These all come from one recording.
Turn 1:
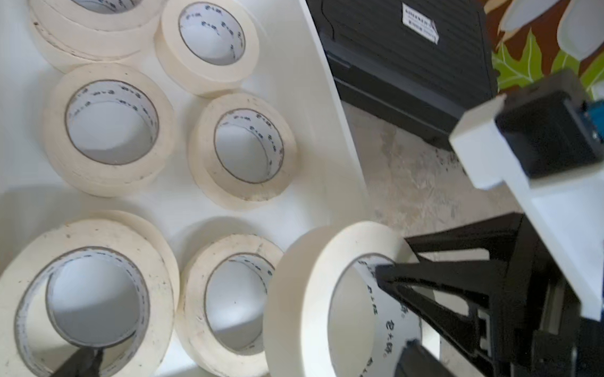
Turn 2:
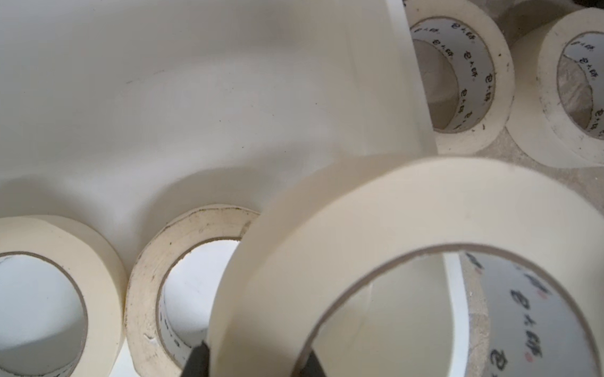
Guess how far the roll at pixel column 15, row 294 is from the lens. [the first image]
20.3 centimeters
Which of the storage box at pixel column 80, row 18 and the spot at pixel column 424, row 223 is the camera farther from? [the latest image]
The storage box at pixel column 80, row 18
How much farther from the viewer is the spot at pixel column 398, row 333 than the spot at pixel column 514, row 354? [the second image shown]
11.2 centimeters
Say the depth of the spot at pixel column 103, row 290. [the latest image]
19.6 centimeters
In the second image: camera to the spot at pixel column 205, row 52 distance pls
25.1 centimeters
